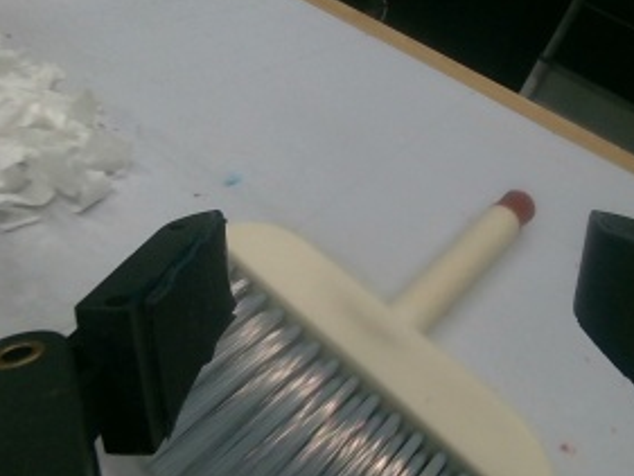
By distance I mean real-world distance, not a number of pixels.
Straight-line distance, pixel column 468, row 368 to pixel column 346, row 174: 5.3 in.
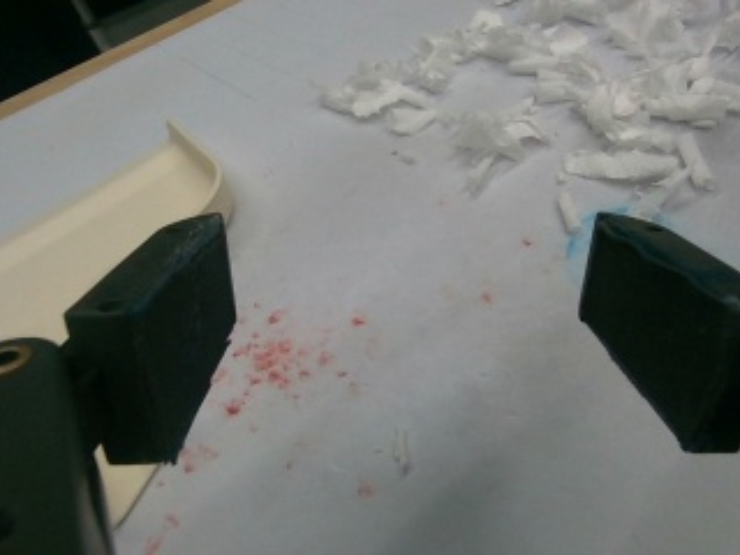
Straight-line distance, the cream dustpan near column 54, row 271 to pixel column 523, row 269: 8.1 in.
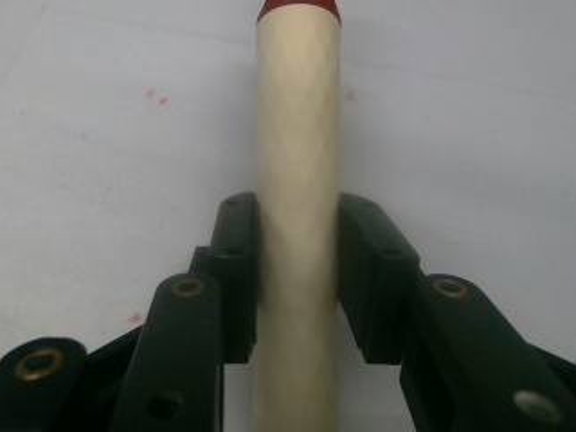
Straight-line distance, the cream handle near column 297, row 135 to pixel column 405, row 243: 1.4 in.
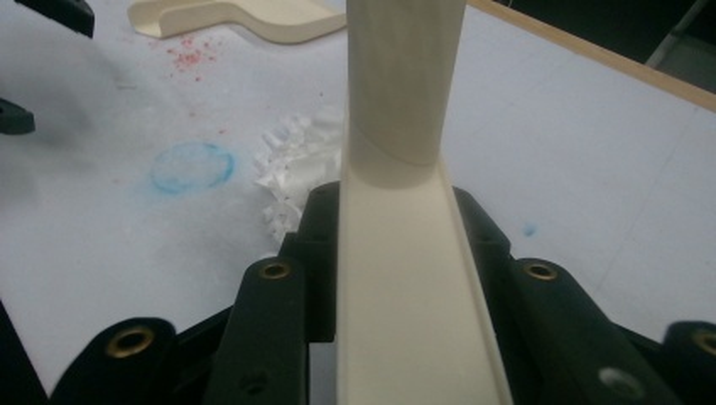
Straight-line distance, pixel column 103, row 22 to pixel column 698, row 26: 66.5 in.
